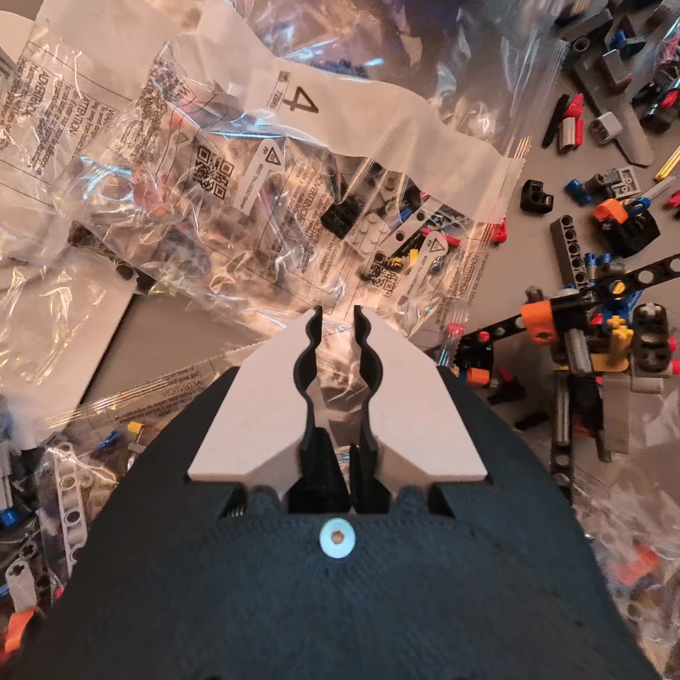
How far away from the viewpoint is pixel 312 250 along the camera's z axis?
0.157 m

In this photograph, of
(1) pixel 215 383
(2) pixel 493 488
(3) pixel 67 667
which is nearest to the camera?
(3) pixel 67 667

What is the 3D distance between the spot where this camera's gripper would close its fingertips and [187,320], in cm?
8.6

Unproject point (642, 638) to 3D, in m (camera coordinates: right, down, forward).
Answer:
(0.143, 0.141, 0.135)

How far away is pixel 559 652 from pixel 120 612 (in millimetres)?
61

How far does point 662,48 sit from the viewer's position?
0.166 metres

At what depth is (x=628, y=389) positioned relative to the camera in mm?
108

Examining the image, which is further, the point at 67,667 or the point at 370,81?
the point at 370,81

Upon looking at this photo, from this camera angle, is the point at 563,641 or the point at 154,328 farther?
the point at 154,328

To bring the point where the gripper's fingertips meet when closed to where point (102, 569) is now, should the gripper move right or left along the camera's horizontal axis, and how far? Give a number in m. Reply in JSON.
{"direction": "left", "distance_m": 0.041}

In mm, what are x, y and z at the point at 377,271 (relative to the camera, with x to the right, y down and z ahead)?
(21, -38, 158)

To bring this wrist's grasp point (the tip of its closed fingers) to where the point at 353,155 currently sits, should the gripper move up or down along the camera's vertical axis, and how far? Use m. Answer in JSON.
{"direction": "up", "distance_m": 0.085}

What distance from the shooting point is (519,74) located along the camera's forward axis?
170 millimetres

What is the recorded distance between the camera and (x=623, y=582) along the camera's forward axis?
0.139 meters

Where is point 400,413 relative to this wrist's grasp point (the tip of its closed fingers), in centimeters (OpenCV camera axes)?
(1.6, 3.6, -7.4)

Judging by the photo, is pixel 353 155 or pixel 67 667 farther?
pixel 353 155

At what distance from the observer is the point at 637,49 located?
0.166 metres

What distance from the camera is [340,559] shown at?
0.155 feet

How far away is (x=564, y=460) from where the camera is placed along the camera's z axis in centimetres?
11.6

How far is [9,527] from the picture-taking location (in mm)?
138

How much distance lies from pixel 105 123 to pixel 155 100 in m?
0.034

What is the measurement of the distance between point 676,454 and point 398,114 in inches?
9.23

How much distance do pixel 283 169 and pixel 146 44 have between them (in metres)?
0.103

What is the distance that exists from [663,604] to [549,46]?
30.8 cm

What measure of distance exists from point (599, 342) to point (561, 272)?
76mm

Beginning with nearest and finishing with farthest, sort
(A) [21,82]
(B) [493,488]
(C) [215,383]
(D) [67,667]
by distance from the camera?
(D) [67,667]
(B) [493,488]
(C) [215,383]
(A) [21,82]

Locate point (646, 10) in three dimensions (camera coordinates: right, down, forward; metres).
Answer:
(0.186, -0.200, 0.173)
